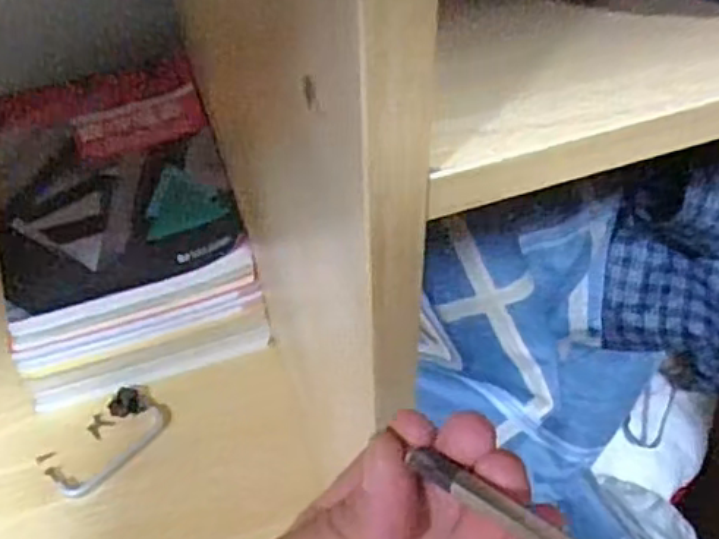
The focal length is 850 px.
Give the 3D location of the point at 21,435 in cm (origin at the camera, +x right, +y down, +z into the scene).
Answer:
(-29.3, 14.4, 72.2)

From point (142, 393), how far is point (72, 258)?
0.133m

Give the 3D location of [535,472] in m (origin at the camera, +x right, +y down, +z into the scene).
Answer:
(0.196, 0.227, 0.957)

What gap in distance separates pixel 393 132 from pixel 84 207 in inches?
23.93

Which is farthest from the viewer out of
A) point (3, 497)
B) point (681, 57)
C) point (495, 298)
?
point (495, 298)

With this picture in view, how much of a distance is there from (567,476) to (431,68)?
858 mm

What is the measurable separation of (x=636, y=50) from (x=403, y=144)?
8.5 centimetres

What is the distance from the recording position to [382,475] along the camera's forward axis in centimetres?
21.0

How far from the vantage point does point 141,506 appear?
2.330 feet

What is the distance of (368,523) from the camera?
0.687ft

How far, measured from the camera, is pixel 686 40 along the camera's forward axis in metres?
0.239

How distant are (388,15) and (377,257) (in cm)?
7.6

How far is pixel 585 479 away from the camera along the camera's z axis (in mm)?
974

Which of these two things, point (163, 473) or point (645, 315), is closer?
point (163, 473)

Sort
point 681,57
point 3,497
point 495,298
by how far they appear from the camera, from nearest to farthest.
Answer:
1. point 681,57
2. point 3,497
3. point 495,298

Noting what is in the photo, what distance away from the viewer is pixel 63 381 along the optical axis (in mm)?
718

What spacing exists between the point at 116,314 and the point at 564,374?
19.20 inches

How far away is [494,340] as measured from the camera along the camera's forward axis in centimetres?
82.2

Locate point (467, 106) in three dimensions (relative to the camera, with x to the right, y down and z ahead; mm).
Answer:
(28, -42, 217)

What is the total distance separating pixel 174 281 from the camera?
71.0 centimetres

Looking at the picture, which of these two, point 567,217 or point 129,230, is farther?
point 567,217

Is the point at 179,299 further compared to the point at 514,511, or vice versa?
the point at 179,299

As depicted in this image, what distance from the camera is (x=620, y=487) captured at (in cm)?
95.6
